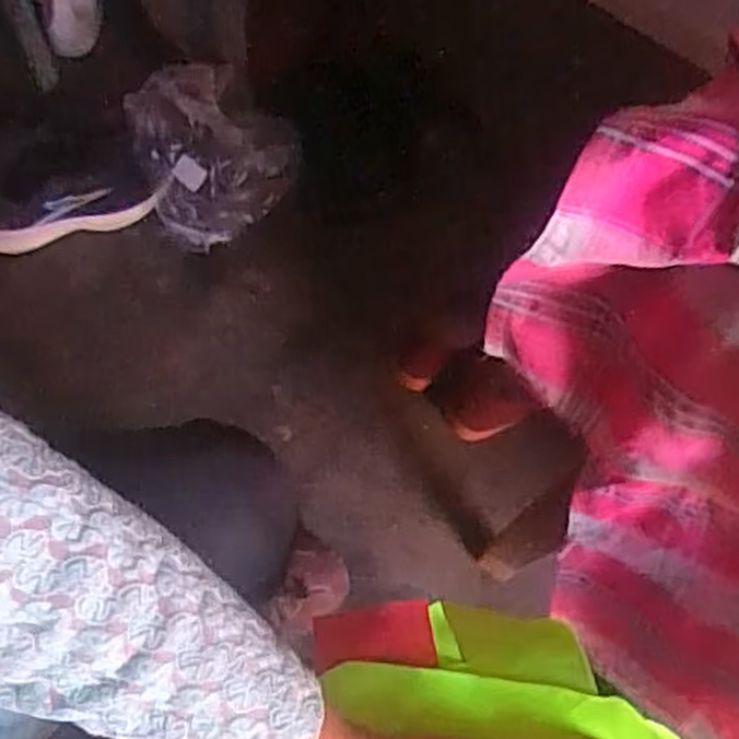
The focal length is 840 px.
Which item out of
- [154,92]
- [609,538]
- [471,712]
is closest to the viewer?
[471,712]

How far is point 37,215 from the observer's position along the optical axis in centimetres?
93.4

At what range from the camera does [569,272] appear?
0.552m

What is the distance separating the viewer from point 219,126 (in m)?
0.938

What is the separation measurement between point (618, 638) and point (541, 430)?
24.1 centimetres

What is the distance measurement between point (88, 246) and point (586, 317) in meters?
0.635

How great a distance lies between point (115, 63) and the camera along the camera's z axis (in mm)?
1171

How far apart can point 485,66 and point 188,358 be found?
50.7 centimetres

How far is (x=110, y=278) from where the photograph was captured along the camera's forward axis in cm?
97.9

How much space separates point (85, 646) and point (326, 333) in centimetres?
70.4

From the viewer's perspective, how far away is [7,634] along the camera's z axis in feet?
0.975

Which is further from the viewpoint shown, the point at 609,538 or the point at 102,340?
the point at 102,340

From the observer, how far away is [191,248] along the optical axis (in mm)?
997

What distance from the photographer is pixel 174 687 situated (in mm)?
332

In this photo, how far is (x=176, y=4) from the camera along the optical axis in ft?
3.565

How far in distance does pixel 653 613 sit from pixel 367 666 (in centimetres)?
37.1

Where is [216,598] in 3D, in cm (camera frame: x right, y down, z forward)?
(-6.5, 9.7, 35.4)

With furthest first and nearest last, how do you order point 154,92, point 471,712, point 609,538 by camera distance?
point 154,92 → point 609,538 → point 471,712

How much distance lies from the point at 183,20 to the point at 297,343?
0.483 metres

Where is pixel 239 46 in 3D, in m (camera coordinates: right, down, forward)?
(-0.177, -0.438, 1.119)

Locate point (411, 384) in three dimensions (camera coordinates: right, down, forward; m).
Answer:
(0.045, 0.016, 0.976)

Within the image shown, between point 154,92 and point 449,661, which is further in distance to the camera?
point 154,92

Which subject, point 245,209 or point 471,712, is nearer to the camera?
point 471,712
